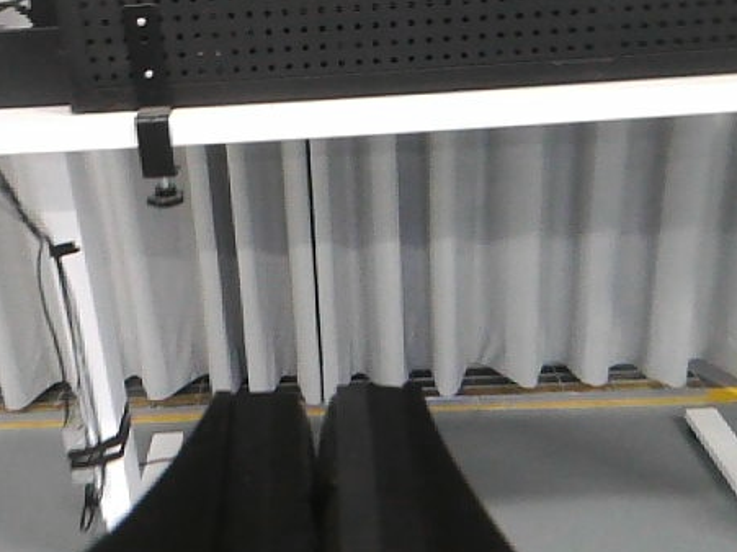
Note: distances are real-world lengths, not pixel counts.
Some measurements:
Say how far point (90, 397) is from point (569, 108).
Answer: 0.75m.
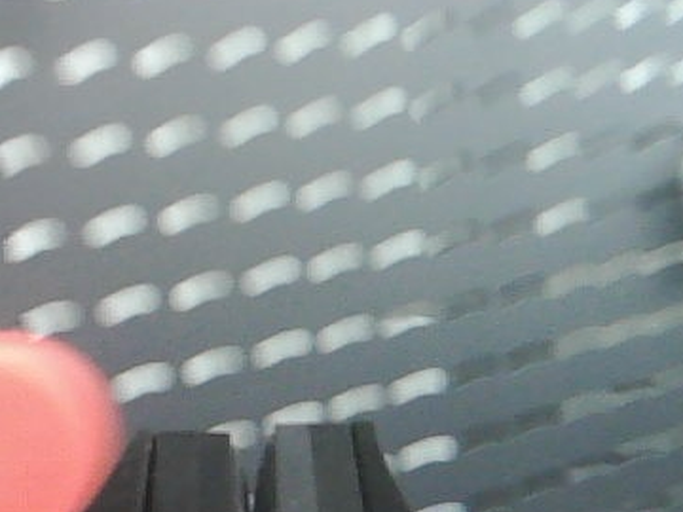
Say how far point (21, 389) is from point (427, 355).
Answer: 0.10m.
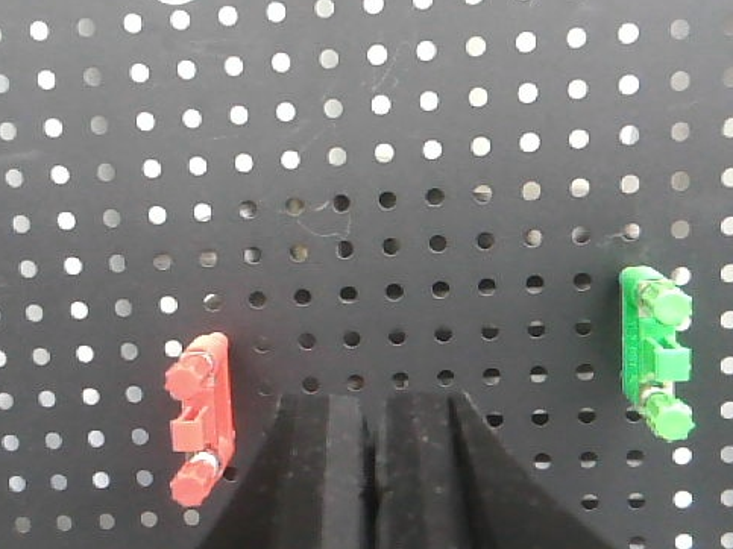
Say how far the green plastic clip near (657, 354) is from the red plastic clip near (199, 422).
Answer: 0.14m.
